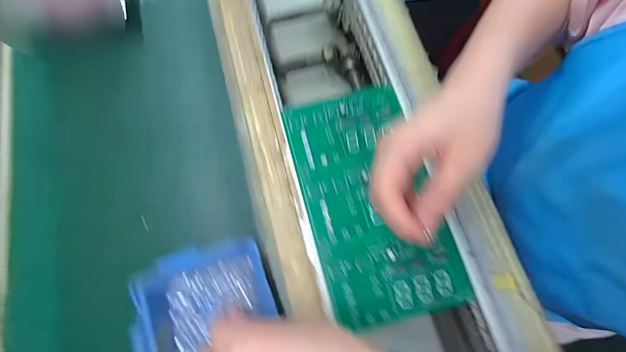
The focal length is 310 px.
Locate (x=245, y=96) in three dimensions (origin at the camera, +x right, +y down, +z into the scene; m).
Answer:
(-0.071, -0.083, 0.322)

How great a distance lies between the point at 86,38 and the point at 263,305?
344 millimetres

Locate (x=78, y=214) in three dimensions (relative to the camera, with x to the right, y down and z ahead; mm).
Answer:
(-217, 36, 284)

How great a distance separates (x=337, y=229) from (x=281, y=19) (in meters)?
0.340

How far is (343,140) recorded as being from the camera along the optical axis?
1.059ft

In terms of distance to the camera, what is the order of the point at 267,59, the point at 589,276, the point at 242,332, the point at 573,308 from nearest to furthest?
the point at 242,332, the point at 589,276, the point at 573,308, the point at 267,59

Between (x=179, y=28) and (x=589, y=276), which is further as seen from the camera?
(x=179, y=28)

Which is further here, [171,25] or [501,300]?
[171,25]

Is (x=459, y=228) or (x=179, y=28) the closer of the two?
(x=459, y=228)

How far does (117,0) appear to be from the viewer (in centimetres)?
33.9

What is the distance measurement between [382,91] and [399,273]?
19.3 cm

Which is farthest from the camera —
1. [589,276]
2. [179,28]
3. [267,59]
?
[179,28]

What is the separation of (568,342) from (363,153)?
15.80 inches

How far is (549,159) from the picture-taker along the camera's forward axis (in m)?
0.250

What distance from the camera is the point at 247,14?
37.4 cm

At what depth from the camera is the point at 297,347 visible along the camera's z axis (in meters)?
0.184

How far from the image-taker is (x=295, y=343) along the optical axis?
0.187 meters

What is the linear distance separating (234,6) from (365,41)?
0.164 metres

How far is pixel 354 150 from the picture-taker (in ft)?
1.046

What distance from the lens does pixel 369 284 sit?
0.281m

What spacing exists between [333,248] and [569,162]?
0.649ft

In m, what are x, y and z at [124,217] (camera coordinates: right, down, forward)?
(-0.185, 0.041, 0.302)

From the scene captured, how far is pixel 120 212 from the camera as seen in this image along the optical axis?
0.989 ft
